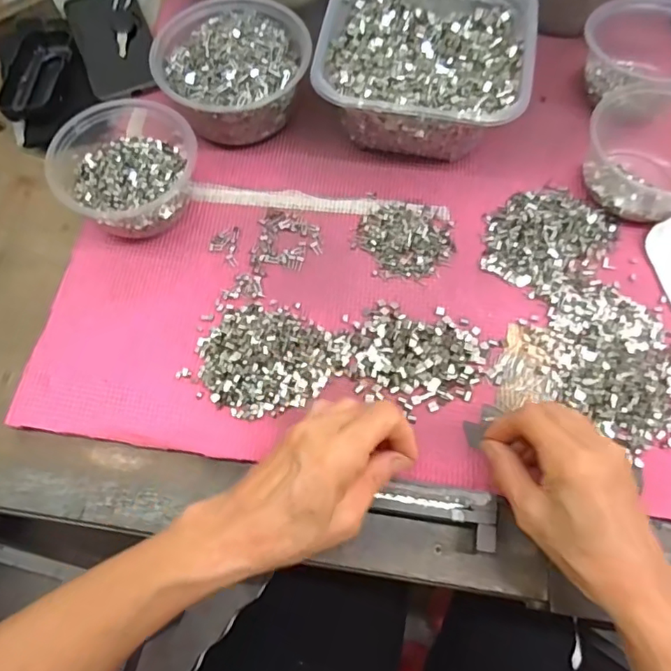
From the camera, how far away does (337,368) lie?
16.19 inches

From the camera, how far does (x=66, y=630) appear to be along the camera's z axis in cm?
27.6

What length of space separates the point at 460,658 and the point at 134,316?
449 mm

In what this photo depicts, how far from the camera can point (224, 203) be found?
47.7 cm

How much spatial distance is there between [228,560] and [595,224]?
38.7 cm

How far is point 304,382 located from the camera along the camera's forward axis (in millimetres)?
406

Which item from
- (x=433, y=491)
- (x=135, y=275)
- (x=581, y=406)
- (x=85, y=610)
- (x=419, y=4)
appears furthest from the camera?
(x=419, y=4)

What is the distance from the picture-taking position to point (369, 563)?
1.210 feet

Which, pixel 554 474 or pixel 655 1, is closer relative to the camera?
pixel 554 474

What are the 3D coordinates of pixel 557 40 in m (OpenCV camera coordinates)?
(0.221, -0.295, 0.553)

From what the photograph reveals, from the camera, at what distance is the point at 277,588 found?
0.558 metres

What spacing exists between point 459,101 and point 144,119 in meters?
0.293

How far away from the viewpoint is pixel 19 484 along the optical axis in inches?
15.16

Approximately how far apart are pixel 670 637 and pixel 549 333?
8.45 inches

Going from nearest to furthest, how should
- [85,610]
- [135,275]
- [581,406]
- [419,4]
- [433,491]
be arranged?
[85,610], [433,491], [581,406], [135,275], [419,4]

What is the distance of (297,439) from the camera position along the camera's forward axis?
30.5 centimetres

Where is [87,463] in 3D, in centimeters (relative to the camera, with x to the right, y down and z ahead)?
(-18.3, 9.5, 39.1)

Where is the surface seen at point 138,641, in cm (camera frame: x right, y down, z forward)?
(-10.8, 16.8, 28.8)

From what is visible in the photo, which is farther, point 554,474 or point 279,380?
point 279,380

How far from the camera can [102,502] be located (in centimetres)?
38.0

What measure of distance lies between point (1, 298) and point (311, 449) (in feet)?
1.045

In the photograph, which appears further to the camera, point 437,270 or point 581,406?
point 437,270

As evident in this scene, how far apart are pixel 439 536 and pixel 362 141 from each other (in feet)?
1.101
